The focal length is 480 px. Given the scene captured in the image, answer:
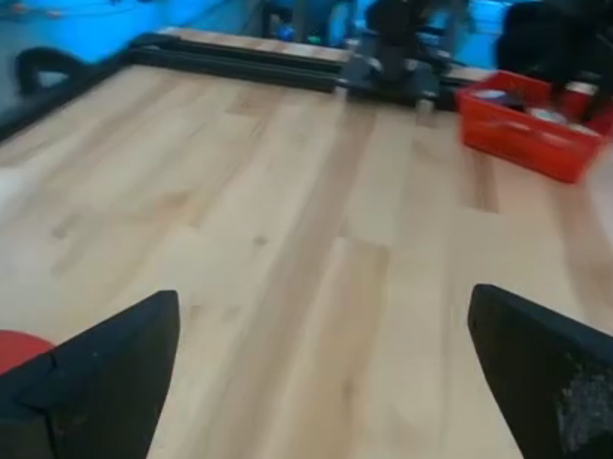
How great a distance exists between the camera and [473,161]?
1.693 feet

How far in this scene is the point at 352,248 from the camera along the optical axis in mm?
387

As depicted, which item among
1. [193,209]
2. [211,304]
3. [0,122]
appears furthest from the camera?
[0,122]

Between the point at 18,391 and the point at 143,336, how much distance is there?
24mm

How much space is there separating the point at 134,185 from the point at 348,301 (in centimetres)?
22.9

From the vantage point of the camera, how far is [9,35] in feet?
11.222

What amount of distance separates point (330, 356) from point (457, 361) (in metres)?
0.079

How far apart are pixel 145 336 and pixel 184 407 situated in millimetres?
201

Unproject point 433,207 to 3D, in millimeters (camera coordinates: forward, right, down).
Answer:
(440, 113, -20)

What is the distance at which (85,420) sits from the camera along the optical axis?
0.065 meters

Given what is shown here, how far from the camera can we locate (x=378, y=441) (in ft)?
0.847

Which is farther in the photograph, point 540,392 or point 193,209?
point 193,209

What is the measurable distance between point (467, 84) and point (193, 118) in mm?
360

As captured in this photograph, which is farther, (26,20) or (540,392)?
(26,20)

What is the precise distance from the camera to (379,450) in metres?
0.254

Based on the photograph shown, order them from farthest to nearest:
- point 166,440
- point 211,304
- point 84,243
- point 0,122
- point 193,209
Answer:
point 0,122 > point 193,209 > point 84,243 > point 211,304 > point 166,440

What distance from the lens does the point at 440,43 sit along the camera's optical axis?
2.005 feet

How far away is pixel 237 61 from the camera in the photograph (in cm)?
67.3

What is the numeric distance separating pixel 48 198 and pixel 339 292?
26.6 centimetres

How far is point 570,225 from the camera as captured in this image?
0.431 m

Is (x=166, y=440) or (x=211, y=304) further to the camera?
(x=211, y=304)

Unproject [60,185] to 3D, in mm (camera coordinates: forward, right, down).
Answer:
(428, -224, -40)

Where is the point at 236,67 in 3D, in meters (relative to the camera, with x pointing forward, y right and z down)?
(0.660, -0.097, -0.224)
